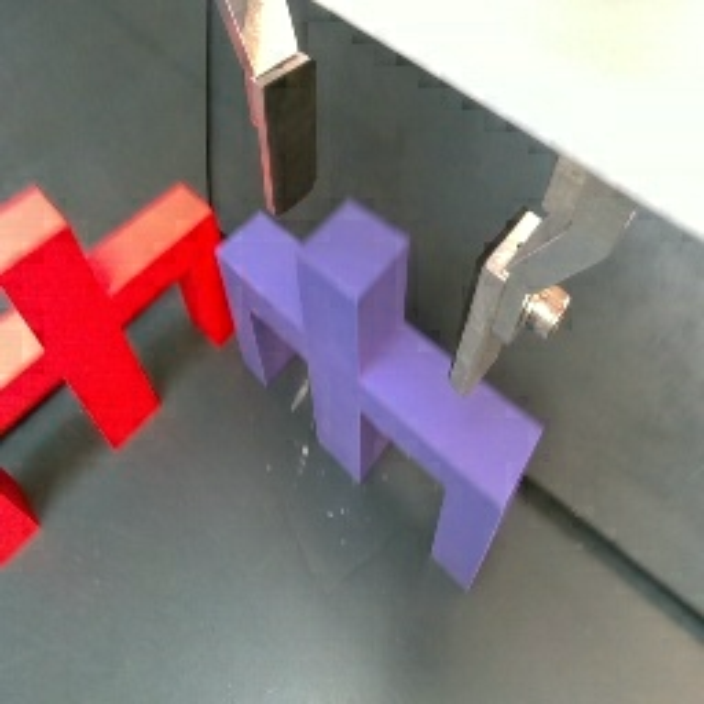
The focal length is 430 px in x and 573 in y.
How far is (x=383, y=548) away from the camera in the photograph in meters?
0.21

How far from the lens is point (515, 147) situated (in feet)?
0.70

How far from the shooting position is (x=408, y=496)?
0.722 ft

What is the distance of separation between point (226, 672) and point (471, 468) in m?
0.12

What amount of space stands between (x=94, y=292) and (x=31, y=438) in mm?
102

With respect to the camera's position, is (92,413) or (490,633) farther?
(92,413)

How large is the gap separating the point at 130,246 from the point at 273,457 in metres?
0.11

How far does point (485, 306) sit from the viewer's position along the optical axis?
114 mm

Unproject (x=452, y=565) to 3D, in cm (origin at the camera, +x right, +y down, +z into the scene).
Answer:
(4.9, 7.1, 19.3)

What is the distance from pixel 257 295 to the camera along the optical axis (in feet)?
0.66

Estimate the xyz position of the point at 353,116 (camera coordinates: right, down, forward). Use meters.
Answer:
(0.006, -0.108, 0.258)

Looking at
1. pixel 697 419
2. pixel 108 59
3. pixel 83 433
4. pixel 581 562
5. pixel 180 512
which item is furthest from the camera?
pixel 108 59

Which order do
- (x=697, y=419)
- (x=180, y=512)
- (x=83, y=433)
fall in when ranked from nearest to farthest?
(x=697, y=419) → (x=180, y=512) → (x=83, y=433)

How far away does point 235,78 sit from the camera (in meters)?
0.31

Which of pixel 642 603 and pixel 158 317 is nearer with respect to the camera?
pixel 642 603

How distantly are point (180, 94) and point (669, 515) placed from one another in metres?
0.34

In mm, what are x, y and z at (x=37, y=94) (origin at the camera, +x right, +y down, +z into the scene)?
(-184, -117, 256)

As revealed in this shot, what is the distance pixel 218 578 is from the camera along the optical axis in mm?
204

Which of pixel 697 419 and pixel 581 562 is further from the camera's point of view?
pixel 581 562

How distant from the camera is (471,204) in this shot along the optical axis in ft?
0.74

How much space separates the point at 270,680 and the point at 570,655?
12.8 centimetres

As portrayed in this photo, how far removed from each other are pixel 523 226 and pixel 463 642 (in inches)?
5.51

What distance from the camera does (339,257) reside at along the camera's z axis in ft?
0.51
